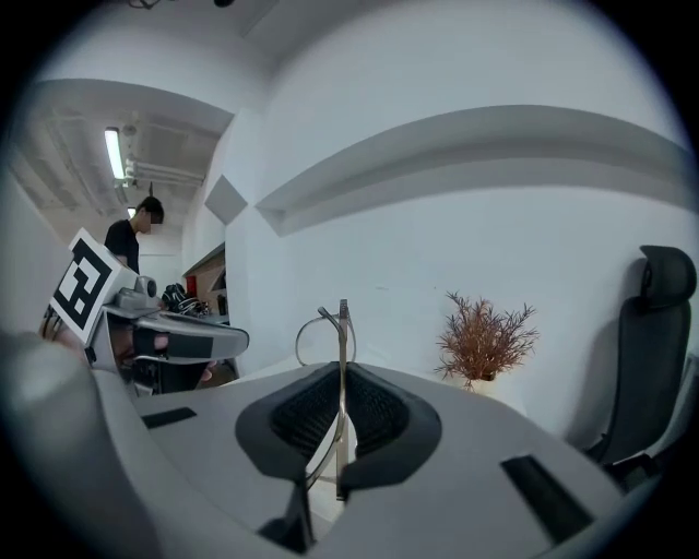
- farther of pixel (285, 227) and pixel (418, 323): Pixel (285, 227).
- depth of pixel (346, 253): 61.8 cm.
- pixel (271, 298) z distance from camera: 81.1 cm.
